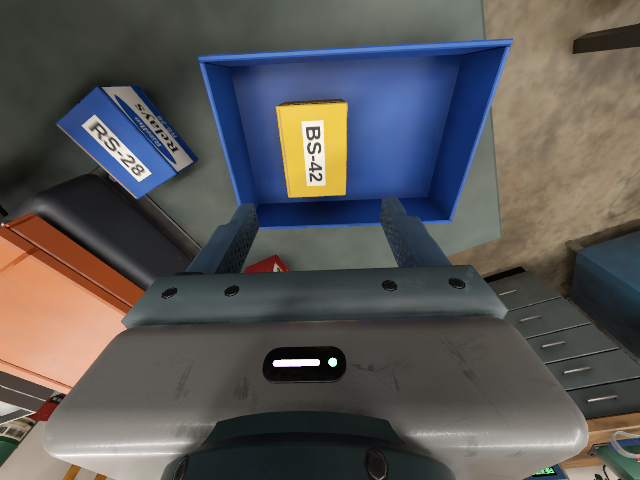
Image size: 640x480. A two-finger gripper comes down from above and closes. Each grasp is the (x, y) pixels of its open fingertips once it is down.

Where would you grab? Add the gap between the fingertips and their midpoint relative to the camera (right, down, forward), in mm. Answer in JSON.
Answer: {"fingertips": [[275, 150], [353, 145]], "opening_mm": 87, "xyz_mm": [-6, -101, 249]}

